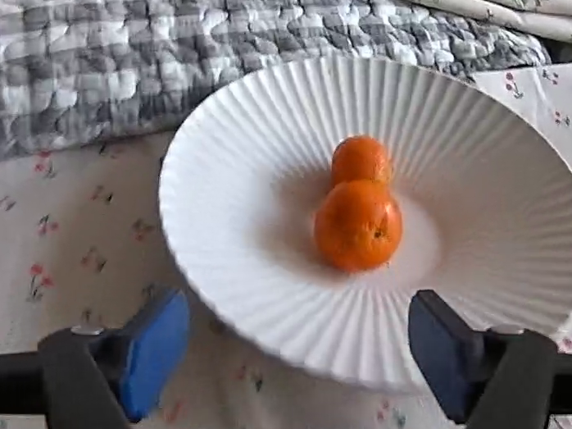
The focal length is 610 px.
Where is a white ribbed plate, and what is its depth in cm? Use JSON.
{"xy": [495, 212], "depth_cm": 31.7}
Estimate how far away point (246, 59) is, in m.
0.37
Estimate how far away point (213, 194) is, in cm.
29.4
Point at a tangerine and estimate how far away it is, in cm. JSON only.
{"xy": [358, 219], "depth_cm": 27.8}
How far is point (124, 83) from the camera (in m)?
0.34
